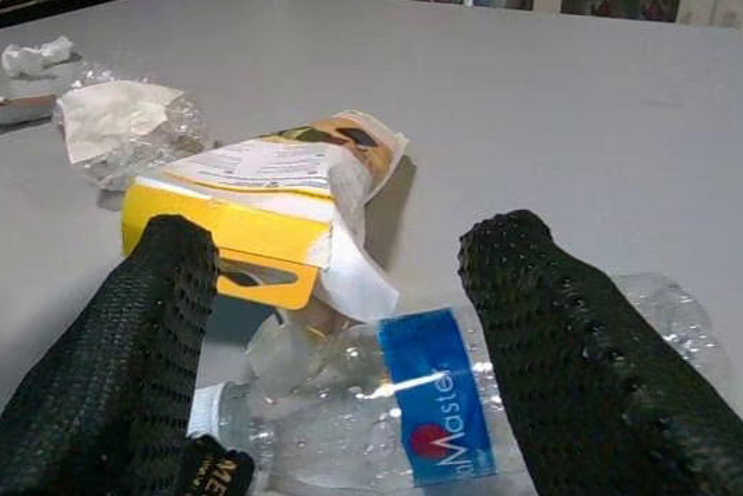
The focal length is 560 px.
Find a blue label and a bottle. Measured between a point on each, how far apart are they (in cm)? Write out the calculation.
Blue label: pixel (447, 442), depth ≈ 15.9 cm
Bottle: pixel (400, 410), depth ≈ 16.4 cm
Offset in the image plane ≈ 1.5 cm
Depth offset = 16.4 - 15.9 = 0.5 cm
Total distance = √(offset in the image plane² + depth offset²) = √(1.5² + 0.5²) = 1.6 cm
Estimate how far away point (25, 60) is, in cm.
61.9
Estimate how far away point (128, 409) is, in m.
0.06
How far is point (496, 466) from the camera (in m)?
0.16
